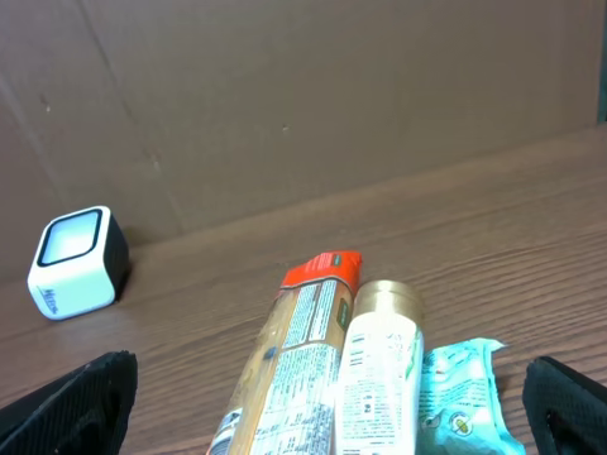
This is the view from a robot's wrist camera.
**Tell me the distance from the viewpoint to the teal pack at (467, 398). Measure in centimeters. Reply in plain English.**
Relative to the camera, the teal pack at (467, 398) sits at a depth of 23.2 cm.

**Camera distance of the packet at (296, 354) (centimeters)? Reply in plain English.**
Relative to the camera, the packet at (296, 354) sits at a depth of 27.0 cm.

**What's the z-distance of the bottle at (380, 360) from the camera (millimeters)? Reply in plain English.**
Relative to the camera, the bottle at (380, 360) sits at a depth of 230 mm.

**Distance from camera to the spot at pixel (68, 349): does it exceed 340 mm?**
Yes

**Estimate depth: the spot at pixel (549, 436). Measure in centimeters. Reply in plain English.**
The depth of the spot at pixel (549, 436) is 8.2 cm.

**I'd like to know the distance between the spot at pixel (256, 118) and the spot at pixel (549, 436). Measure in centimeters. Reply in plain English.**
Measured point to point, the spot at pixel (256, 118) and the spot at pixel (549, 436) are 55.0 cm apart.

